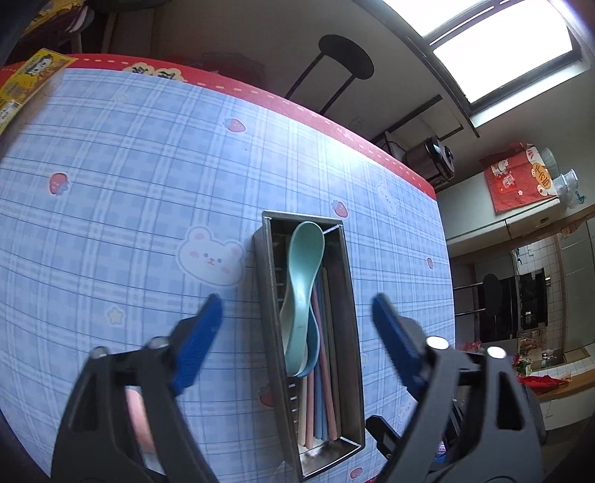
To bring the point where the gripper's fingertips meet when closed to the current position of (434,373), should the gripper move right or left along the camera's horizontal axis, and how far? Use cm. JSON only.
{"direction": "right", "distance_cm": 4.4}

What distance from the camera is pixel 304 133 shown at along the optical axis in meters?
0.324

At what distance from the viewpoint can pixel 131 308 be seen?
0.493 feet

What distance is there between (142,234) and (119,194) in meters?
0.049

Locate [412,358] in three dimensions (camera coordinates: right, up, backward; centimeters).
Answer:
(4.1, -4.3, -6.7)

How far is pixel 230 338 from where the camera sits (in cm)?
19.2

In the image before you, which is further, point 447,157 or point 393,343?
point 447,157

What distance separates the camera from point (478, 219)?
1303 mm

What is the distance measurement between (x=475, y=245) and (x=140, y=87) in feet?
7.111

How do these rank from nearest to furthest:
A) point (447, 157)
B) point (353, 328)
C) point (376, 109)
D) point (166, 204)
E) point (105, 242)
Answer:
point (105, 242) → point (166, 204) → point (353, 328) → point (447, 157) → point (376, 109)

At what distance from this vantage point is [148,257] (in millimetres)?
171

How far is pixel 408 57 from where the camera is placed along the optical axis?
736 millimetres

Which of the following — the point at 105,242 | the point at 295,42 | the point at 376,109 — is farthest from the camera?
the point at 376,109

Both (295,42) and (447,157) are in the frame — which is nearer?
(295,42)

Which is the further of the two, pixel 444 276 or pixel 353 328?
pixel 444 276

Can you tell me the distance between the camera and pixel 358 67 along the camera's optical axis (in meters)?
0.680

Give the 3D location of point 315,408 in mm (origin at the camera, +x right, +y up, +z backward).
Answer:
(21, -193, -206)

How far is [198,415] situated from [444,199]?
1990 millimetres

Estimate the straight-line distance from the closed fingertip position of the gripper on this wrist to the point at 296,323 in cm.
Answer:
6.9

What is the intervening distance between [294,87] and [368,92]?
47.5cm

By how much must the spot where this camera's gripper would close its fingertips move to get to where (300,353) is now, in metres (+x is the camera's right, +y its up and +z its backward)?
(0.003, -0.066, -0.053)

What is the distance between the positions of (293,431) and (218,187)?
0.253m

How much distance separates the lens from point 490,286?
3.095 feet

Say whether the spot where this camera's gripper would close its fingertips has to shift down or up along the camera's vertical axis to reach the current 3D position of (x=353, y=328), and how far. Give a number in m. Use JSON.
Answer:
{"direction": "down", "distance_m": 0.059}

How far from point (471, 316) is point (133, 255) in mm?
3643

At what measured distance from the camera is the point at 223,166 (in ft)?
0.779

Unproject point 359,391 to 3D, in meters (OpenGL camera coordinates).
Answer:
(0.067, -0.166, -0.202)
